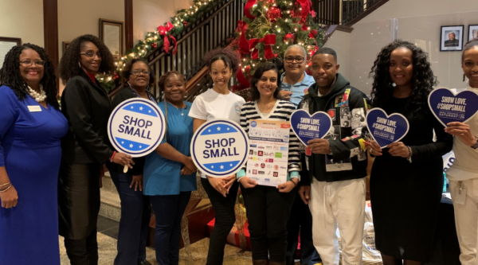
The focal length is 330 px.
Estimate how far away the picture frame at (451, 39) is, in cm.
355.9
